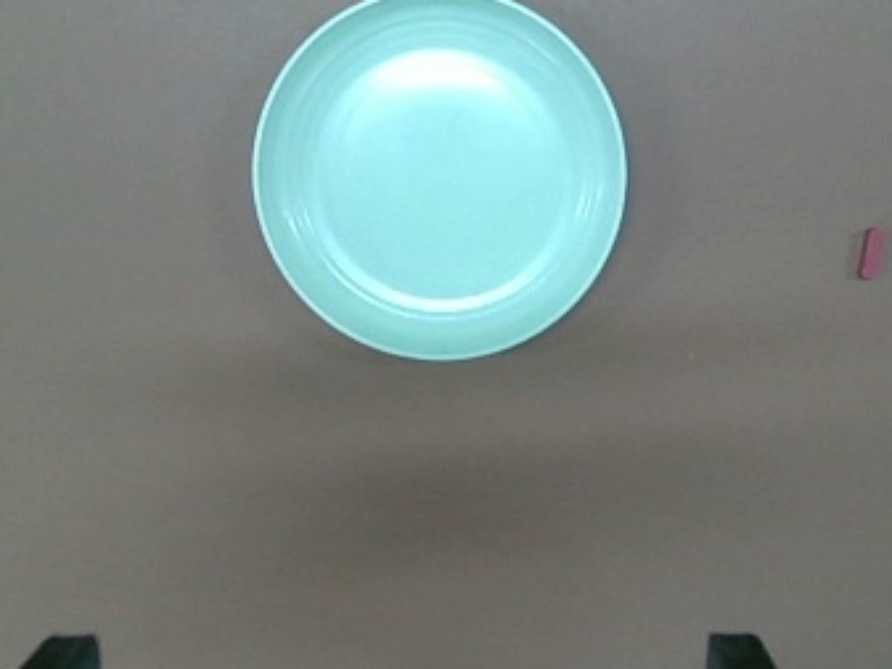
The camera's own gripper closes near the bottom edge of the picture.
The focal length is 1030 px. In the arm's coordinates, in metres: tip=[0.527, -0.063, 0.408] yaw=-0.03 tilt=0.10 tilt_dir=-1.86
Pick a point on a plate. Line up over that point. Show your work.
Plate: pixel (438, 159)
Where the gripper would land: (471, 248)
Error right in the picture ≈ -0.017 m
Error up in the picture ≈ 0.047 m
Picture right, in the arm's axes = (cos(yaw), sin(yaw)) = (cos(-0.03), sin(-0.03)) = (1.000, -0.030)
Picture up, in the arm's axes = (-sin(yaw), cos(yaw)) = (0.030, 1.000)
Move = error right × picture right + error up × picture up = -0.017 × (1.000, -0.030) + 0.047 × (0.030, 1.000) = (-0.016, 0.048) m
Goal = tip + move = (0.527, -0.063) + (-0.016, 0.048) = (0.511, -0.015) m
Length of the move = √((-0.016)² + 0.048²) = 0.051 m
Lined up to begin with (within 0.02 m)? 0.051 ≥ 0.02, so no
